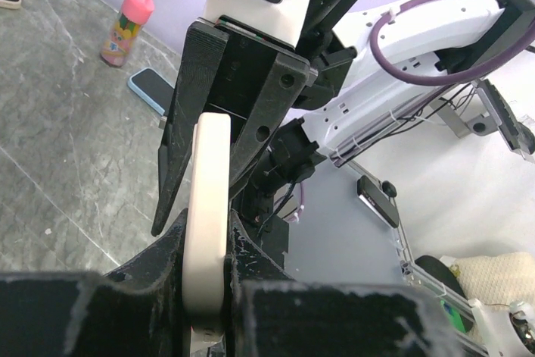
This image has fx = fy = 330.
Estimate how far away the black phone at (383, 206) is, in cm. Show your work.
Physical size ≈ 16.3 cm
Endpoints: (357, 180), (399, 222)
Size in pixels = √((399 - 357)² + (222 - 180)²) = 59 px
Depth = focal length × physical size / size in pixels = 330 × 16.3 / 59 = 91.2 cm
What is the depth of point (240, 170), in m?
0.197
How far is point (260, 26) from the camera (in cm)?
19.2
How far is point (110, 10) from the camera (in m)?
0.638
